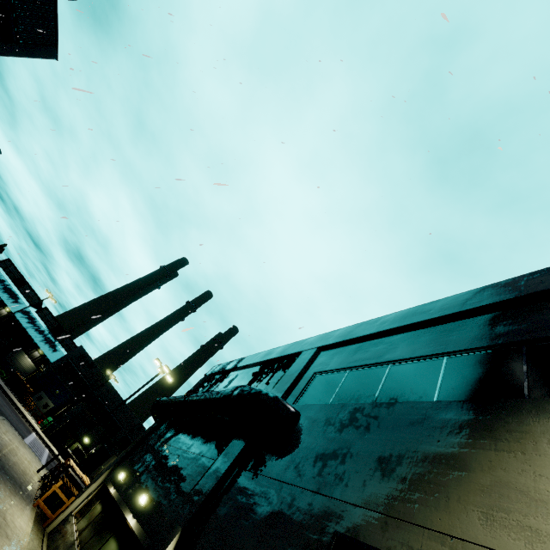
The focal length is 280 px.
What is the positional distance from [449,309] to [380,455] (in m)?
4.34

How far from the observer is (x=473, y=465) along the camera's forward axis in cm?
401

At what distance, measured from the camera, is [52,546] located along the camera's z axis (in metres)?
10.9

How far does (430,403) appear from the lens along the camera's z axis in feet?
17.9

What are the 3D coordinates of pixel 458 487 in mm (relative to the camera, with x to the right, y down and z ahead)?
(2587, 2999, 3877)

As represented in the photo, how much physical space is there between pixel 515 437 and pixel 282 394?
6507mm

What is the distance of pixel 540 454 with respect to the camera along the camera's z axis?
11.9 feet

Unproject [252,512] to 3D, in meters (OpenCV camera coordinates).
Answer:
(-0.49, 5.08, 5.88)

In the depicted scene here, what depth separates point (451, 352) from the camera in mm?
6395

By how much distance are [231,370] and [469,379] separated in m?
13.6

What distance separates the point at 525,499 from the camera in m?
3.32

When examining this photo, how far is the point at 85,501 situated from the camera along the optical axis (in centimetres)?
1311

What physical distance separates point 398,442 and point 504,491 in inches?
70.2

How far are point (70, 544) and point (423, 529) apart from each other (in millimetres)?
13065

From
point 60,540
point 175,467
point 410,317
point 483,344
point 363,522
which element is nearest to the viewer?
point 363,522

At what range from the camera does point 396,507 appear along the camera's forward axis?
4160 millimetres

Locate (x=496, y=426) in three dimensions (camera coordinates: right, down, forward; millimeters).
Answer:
(3442, 2359, 4277)

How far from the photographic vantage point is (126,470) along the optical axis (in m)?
13.2

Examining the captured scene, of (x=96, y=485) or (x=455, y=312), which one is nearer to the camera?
(x=455, y=312)

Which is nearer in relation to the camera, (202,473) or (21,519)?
(202,473)

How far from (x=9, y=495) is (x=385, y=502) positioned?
1516 cm

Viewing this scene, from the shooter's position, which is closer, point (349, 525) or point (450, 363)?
point (349, 525)

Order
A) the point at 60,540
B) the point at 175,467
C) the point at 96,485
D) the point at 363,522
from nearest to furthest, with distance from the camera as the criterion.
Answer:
the point at 363,522, the point at 175,467, the point at 60,540, the point at 96,485
